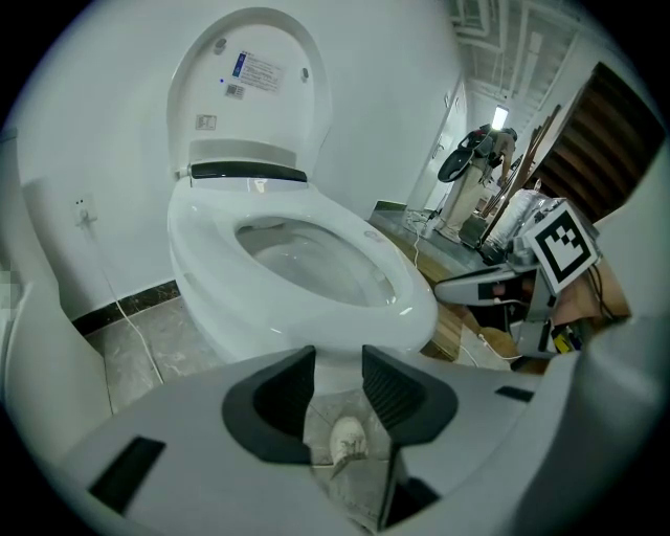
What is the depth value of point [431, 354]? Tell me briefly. Somewhere near 23.9 inches.
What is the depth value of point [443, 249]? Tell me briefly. Somewhere near 45.3 inches.
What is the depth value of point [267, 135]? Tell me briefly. Somewhere near 13.2 inches.
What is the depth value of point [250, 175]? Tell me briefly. Somewhere near 11.7 inches.
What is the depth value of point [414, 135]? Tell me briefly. Somewhere near 41.5 inches.
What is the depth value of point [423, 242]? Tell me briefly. Somewhere near 45.1 inches.
